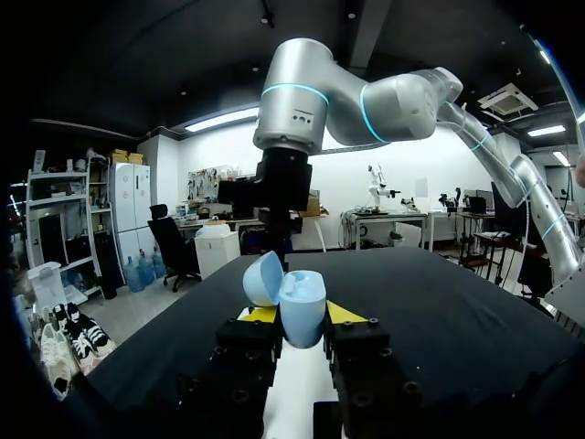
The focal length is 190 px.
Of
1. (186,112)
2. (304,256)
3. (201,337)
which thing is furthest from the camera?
(186,112)

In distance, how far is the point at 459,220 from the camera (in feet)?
9.394

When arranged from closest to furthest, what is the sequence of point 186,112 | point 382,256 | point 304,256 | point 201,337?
point 201,337 < point 382,256 < point 304,256 < point 186,112

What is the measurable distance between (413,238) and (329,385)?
302.7cm

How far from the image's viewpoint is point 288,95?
0.194m

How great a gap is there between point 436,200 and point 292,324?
367.7 cm

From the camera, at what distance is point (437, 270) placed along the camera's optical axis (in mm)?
407

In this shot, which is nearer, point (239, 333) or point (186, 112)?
point (239, 333)

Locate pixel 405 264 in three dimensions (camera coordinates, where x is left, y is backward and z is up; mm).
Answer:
(-277, -482, -96)

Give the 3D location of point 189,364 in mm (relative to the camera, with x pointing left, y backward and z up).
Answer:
(144, -163, -166)

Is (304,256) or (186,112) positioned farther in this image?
(186,112)

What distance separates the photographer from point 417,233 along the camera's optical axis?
8.457 feet

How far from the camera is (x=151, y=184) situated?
2.605m

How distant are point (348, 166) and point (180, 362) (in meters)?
3.167

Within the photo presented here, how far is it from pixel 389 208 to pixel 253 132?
262.8 centimetres

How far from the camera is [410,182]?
9.450 ft

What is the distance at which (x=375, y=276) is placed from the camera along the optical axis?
1.401ft

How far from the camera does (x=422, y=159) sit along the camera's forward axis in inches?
110.79

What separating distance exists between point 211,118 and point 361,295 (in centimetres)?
333.8

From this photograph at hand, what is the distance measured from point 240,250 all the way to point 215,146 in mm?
2001

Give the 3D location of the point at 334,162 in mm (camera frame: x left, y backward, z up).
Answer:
(-456, -2976, 1103)

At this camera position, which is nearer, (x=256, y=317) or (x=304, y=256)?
(x=256, y=317)

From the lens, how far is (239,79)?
2.376 metres
